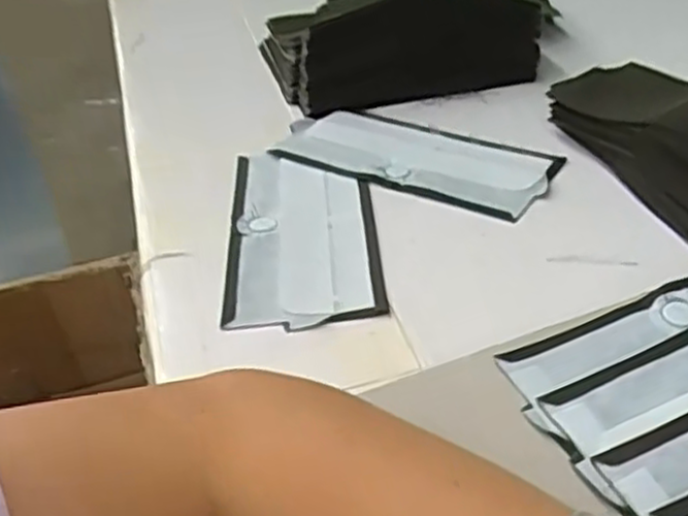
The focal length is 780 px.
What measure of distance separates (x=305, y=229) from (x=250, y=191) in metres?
0.07

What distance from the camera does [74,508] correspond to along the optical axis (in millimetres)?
263

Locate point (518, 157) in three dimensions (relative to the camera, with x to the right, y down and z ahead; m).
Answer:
(0.143, -0.083, 0.633)

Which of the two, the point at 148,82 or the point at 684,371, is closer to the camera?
the point at 684,371

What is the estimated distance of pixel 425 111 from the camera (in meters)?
0.75

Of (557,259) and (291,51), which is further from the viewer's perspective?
(291,51)

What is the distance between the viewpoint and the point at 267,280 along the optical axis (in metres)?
0.54

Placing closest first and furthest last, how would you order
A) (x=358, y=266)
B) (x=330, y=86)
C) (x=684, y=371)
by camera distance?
(x=684, y=371) → (x=358, y=266) → (x=330, y=86)

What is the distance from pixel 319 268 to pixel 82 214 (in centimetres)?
127.1

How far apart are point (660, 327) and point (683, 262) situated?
104 millimetres

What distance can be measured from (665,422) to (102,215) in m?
1.47

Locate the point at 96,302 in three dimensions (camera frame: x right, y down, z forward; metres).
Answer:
(-0.196, 0.036, 0.653)

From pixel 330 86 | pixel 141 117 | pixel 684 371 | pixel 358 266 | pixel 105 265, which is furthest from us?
pixel 141 117

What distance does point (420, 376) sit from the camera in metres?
0.43

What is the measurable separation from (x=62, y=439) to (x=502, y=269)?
1.099 feet

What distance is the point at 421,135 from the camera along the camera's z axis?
2.238 ft

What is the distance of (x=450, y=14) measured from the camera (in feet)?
2.30

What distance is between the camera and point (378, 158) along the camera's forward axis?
2.153 ft

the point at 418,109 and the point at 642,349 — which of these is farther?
the point at 418,109

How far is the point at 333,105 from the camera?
739 mm

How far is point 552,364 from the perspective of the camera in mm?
418

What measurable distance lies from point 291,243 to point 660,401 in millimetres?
288

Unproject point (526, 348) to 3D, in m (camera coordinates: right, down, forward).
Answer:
(0.104, 0.051, 0.435)
